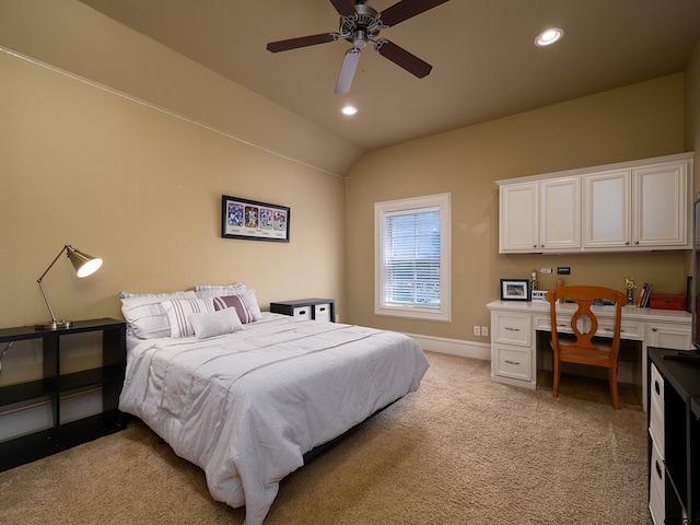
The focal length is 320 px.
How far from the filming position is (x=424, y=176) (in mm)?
4625

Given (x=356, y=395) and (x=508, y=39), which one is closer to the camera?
(x=356, y=395)

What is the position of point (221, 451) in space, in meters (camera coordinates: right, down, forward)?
(-0.62, 0.91, 1.57)

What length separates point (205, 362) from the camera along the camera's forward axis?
1.96 m

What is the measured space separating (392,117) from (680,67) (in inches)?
107

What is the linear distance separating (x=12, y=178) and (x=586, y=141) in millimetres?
5159

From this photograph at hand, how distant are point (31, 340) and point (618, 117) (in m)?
5.57

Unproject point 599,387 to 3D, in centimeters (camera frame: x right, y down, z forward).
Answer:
(247, 124, 320)

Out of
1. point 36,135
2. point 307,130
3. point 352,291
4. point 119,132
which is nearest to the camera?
point 36,135

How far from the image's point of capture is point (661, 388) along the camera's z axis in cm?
142

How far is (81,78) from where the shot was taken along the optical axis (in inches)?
104

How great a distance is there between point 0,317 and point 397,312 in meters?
4.13

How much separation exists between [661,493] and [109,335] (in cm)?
348

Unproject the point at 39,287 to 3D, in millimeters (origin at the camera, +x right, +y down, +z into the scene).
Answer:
(-2328, 185, 2434)

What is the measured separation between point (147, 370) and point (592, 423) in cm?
332

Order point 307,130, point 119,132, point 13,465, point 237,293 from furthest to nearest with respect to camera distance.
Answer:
point 307,130 → point 237,293 → point 119,132 → point 13,465

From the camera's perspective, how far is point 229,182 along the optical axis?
12.4ft

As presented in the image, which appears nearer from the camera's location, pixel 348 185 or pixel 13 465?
pixel 13 465

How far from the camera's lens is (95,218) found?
2727 mm

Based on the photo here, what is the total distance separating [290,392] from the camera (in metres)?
1.75

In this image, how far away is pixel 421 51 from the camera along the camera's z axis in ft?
9.07

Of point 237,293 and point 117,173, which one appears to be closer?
point 117,173

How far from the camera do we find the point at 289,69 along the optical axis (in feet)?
9.89
